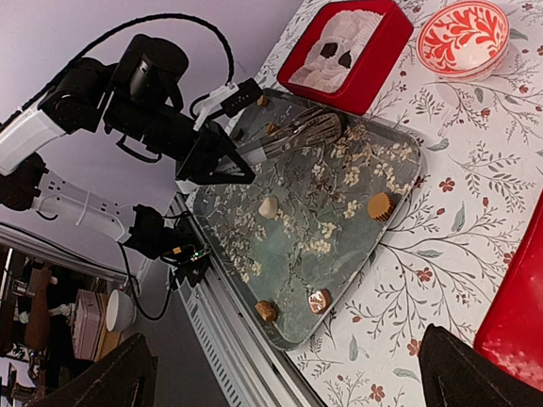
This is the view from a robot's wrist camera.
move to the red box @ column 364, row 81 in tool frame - right 10.9 cm, then up 4.5 cm, then forward 36.8 cm
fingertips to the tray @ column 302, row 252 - 32.7 cm
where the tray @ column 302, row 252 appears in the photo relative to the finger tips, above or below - above
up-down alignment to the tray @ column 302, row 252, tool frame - down 16.5 cm
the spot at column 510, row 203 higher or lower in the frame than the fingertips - higher
